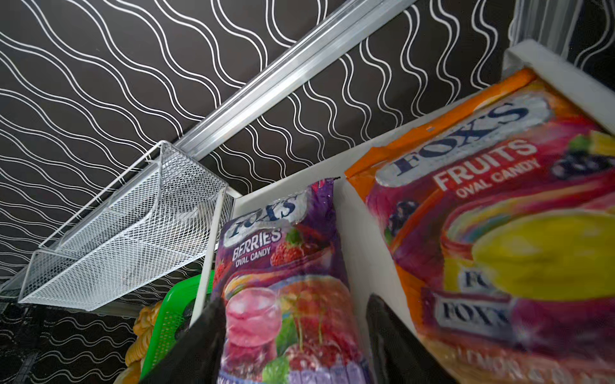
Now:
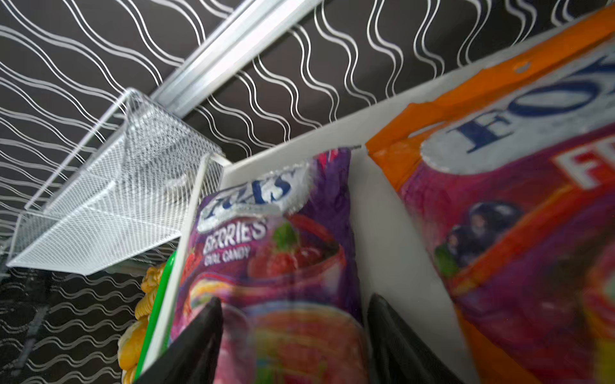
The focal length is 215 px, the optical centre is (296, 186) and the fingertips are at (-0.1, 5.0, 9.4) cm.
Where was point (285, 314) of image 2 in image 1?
[299, 283]
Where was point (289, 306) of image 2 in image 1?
[301, 278]
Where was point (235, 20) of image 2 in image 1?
[246, 91]
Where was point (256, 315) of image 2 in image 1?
[279, 287]
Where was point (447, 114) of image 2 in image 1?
[392, 153]
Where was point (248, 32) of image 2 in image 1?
[256, 100]
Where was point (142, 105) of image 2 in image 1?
[170, 152]
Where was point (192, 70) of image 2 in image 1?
[211, 125]
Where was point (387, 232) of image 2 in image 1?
[359, 230]
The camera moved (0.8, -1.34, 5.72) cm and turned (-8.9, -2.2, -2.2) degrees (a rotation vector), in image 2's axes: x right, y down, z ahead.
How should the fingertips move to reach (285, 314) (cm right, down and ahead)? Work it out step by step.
Same point in image 1: (299, 283)
Lens distortion: small
Without the rotation = (299, 283) rotated by (8.9, 2.2, 2.2) degrees = (304, 245)
Parallax in y = 245 - 314 = -69 px
Pixels from centre = 245 - 186 = 59 px
Depth = (focal length × move down - pixels from centre × move ahead) / parallax = (215 × (-1.34) - 59 × 5.72) / (-69) = (-288.1 - 337.48) / (-69) = -625.58 / (-69) = 9.1 cm
Right of the camera ≈ -0.5 cm
Down from the camera ≈ 5.1 cm
From the fingertips = (right, down, depth) - fingertips = (-0.5, 5.1, 9.1) - (-0.1, 5.0, 9.4) = (-0.4, 0.1, -0.3) cm
Would the fingertips close on that exact spot? yes
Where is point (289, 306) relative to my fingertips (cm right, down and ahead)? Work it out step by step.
Same point in image 1: (301, 278)
Lens distortion: small
Without the rotation = (301, 278) rotated by (8.9, 2.2, 2.2) degrees = (306, 241)
Parallax in y = 241 - 306 = -65 px
Pixels from centre = 241 - 186 = 55 px
Depth = (focal length × move down - pixels from centre × move ahead) / parallax = (215 × (-1.34) - 55 × 5.72) / (-65) = (-288.1 - 314.6) / (-65) = -602.7 / (-65) = 9.3 cm
Right of the camera ≈ -0.3 cm
Down from the camera ≈ 4.9 cm
From the fingertips = (right, down, depth) - fingertips = (-0.3, 4.9, 9.3) - (-0.1, 5.0, 9.4) = (-0.2, -0.1, -0.1) cm
Would the fingertips close on that exact spot? yes
